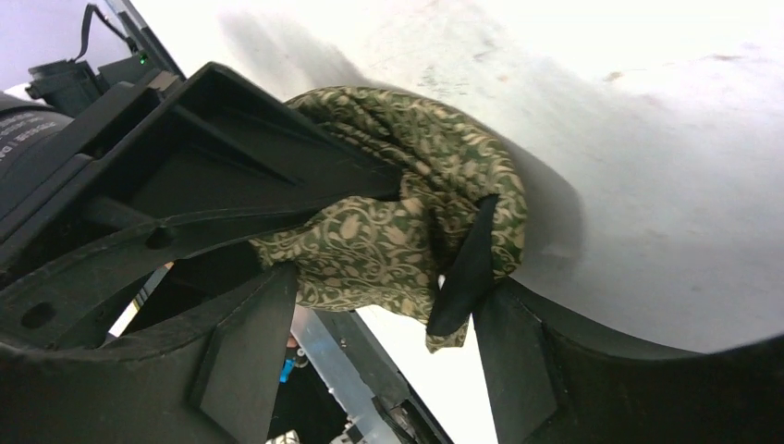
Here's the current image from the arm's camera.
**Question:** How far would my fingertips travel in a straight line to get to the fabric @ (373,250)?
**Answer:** 2.0 centimeters.

